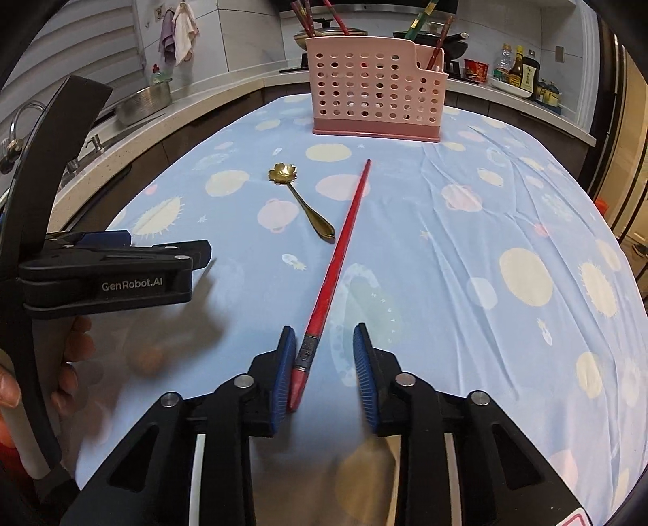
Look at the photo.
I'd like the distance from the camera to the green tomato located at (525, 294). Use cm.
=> I'd need a view that shows the green tomato, and this one doesn't.
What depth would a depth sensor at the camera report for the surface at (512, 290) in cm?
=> That's 13.4 cm.
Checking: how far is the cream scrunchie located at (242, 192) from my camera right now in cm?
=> This image doesn't seem to have a cream scrunchie in it.
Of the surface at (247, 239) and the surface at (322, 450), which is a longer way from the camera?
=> It would be the surface at (247, 239).
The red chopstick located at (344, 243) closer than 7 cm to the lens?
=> No.
